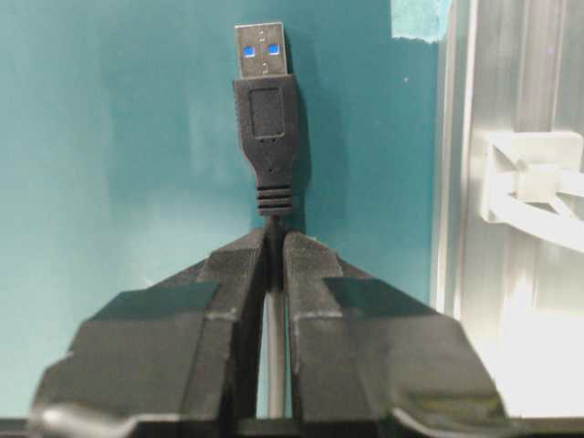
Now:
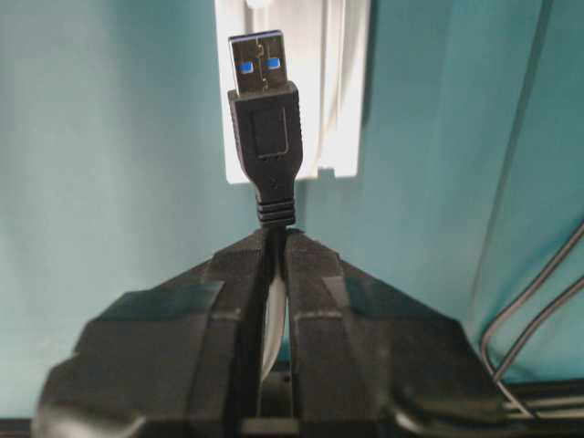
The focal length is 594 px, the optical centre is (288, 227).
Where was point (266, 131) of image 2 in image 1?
moved
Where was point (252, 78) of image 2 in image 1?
moved
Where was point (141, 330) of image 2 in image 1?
on the gripper
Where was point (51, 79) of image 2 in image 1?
out of view
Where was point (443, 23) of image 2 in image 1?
out of view
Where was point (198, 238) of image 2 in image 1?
out of view
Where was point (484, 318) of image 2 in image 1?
out of view
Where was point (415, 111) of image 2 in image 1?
out of view
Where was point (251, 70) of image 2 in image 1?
moved
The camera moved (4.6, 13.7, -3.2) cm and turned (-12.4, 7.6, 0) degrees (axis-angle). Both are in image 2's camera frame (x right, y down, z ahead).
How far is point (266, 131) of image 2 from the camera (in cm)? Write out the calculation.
Match in image 1: it moved, so can't triangulate
Estimated depth ≈ 15.1 cm
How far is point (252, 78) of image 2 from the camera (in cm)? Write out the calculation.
Match in image 1: it moved, so can't triangulate
Estimated depth ≈ 14.9 cm
